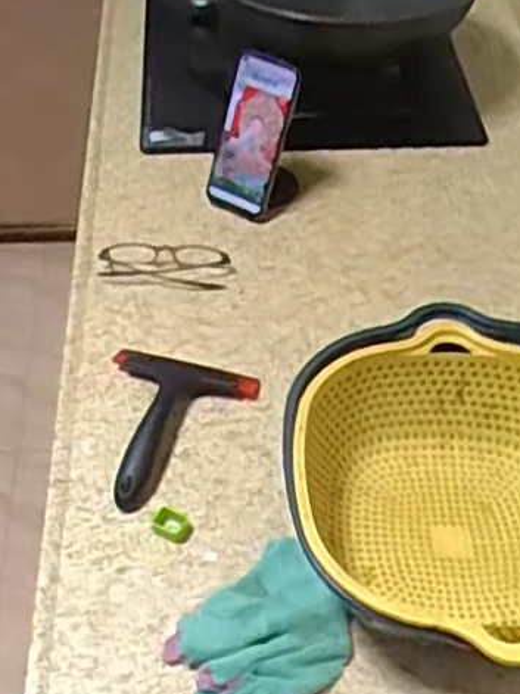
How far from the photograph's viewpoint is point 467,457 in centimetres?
76.5

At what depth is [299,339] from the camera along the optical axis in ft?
2.935

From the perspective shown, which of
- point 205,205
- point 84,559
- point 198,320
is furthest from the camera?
point 205,205

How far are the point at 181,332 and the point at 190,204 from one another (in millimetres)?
195

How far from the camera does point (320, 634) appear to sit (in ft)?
2.157

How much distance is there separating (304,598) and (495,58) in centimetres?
82.0

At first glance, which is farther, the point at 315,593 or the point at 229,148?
the point at 229,148

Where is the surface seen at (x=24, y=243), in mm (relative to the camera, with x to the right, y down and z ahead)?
(-548, -237, 2132)

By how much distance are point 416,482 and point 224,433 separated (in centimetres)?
17.6

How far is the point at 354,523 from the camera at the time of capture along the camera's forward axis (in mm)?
718

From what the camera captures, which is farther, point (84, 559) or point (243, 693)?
point (84, 559)

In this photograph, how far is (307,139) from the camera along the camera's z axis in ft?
3.523

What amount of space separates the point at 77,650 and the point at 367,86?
70.3cm

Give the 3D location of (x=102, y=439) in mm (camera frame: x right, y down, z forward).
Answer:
(-139, 82, 795)

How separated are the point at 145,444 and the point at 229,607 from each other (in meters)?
0.178

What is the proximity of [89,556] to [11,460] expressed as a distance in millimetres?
1084

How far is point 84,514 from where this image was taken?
743 millimetres

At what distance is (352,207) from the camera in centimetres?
101.9

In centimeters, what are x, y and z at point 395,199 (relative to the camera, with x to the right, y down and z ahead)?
(15.0, -16.2, 102.4)

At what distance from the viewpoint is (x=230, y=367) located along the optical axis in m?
0.868

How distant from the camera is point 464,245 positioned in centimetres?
98.0

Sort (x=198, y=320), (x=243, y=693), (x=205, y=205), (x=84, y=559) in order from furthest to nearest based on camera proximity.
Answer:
(x=205, y=205) → (x=198, y=320) → (x=84, y=559) → (x=243, y=693)

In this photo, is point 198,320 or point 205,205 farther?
point 205,205
